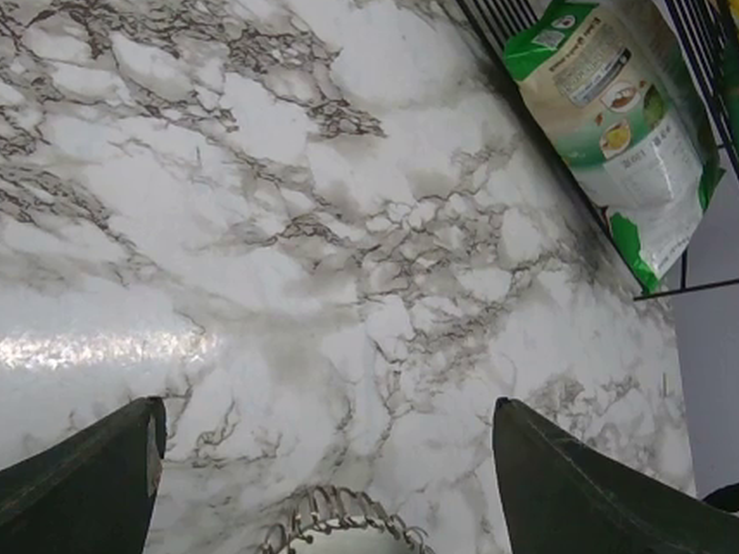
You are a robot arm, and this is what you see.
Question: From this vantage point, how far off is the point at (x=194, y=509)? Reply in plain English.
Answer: The camera sees the point at (x=194, y=509) at a depth of 276 mm.

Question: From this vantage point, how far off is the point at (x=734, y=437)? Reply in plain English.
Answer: The camera sees the point at (x=734, y=437) at a depth of 814 mm.

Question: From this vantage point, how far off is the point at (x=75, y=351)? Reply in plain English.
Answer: The camera sees the point at (x=75, y=351) at a depth of 250 mm.

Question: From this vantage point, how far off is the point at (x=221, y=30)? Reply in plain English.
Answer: The camera sees the point at (x=221, y=30) at a depth of 339 mm.

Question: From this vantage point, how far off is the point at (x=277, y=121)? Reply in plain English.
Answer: The camera sees the point at (x=277, y=121) at a depth of 358 mm.

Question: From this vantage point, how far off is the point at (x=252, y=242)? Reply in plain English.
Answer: The camera sees the point at (x=252, y=242) at a depth of 329 mm.

